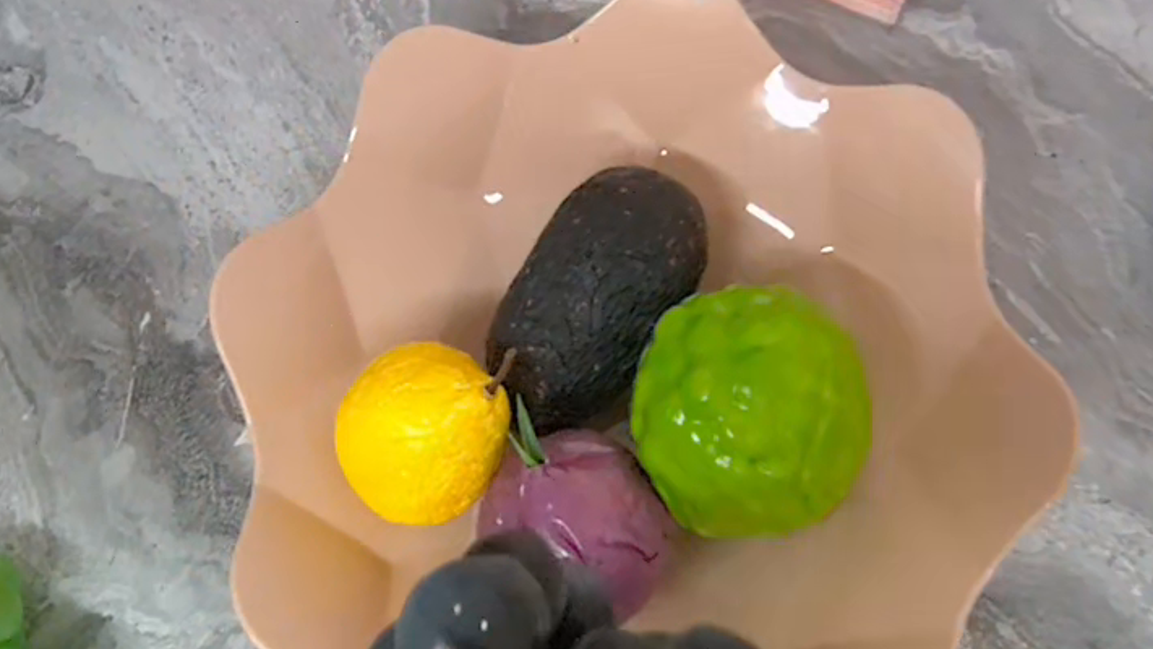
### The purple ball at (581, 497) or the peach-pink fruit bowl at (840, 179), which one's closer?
the purple ball

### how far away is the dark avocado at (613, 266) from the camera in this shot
337 mm

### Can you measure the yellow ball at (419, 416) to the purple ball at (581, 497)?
51 mm

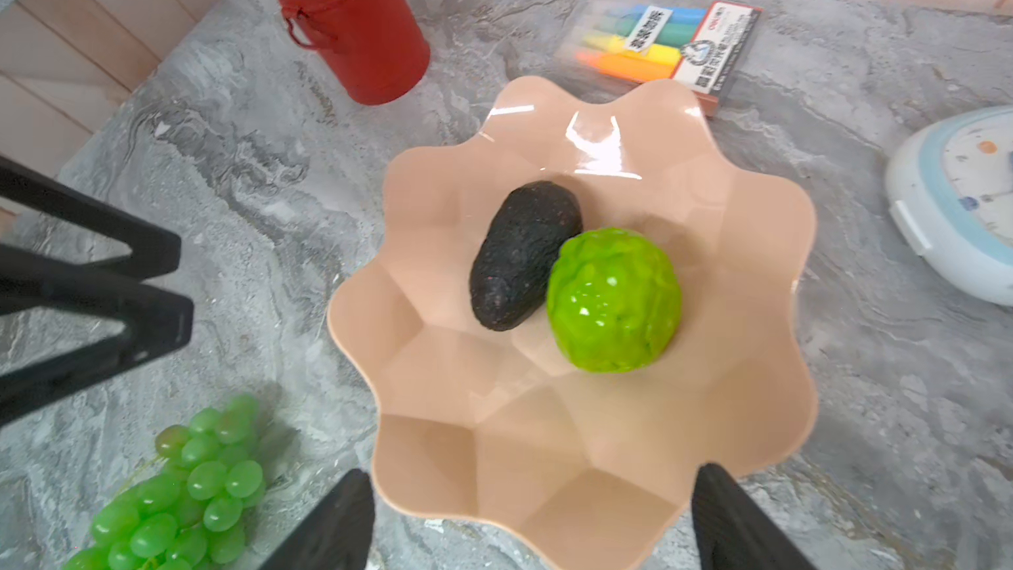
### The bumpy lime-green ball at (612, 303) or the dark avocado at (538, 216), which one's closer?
the bumpy lime-green ball

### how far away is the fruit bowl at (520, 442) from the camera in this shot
234 mm

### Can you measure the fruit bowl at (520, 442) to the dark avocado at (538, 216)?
115 mm

